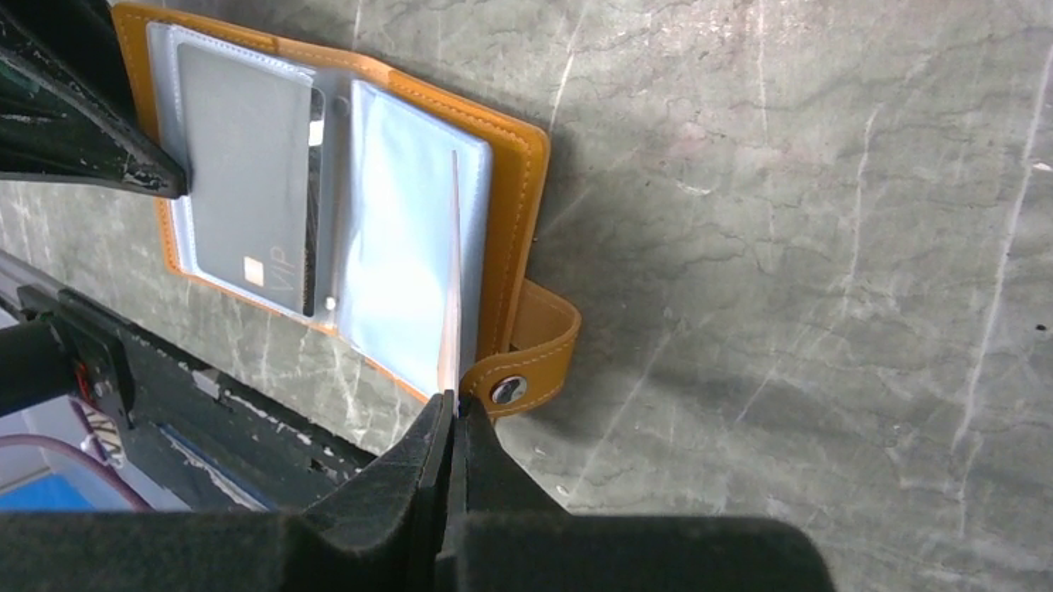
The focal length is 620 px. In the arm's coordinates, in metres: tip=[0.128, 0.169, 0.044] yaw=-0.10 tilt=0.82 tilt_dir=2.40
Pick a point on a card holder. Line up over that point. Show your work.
Card holder: pixel (530, 323)
Going straight down, the gripper lands at: (541, 357)
Gap right in the picture ~ -0.005 m
Gap up in the picture ~ 0.010 m
Picture right, in the arm's axes = (cos(yaw), sin(yaw)) = (cos(-0.10), sin(-0.10)) = (0.995, -0.100)
Picture up, in the arm's axes = (-sin(yaw), cos(yaw)) = (0.100, 0.995)
Move = gap right * picture right + gap up * picture up = -0.005 * (0.995, -0.100) + 0.010 * (0.100, 0.995) = (-0.004, 0.010) m
New position = tip + move = (0.128, 0.169) + (-0.004, 0.010) = (0.124, 0.179) m
Length of the move = sqrt((-0.004)**2 + 0.010**2) = 0.011 m
Lined up already (within 0.02 m)? 0.011 < 0.02, so yes
